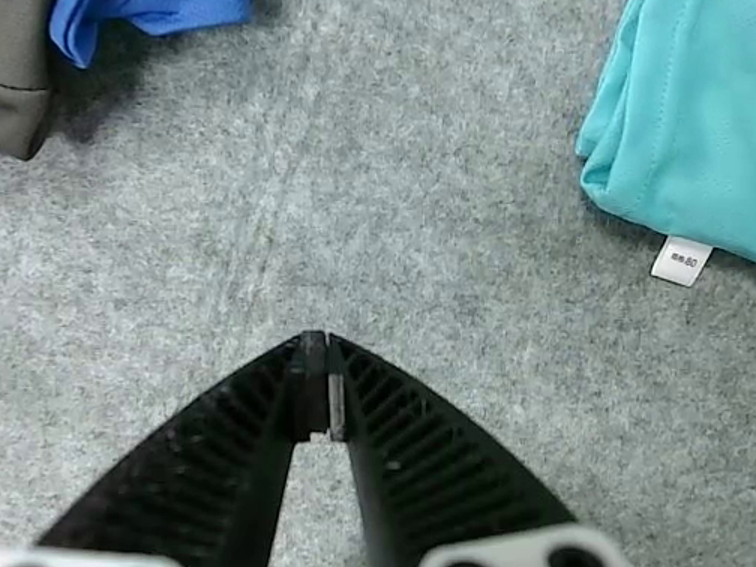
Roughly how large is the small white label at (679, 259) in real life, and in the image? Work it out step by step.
Real size ≈ 1.5 cm
Endpoints: (661, 250), (701, 270)
Size in pixels = √((701 − 661)² + (270 − 250)²) = 45 px
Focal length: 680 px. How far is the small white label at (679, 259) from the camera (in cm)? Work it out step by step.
Distance from the camera = focal length × real size / size in pixels = 680 × 1.5 / 45 = 22.7 cm
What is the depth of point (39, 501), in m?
0.238
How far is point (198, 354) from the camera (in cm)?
23.0
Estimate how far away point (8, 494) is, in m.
0.238
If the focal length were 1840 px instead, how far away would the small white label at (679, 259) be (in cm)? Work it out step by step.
Distance from the camera = focal length × real size / size in pixels = 1840 × 1.5 / 45 = 61.3 cm
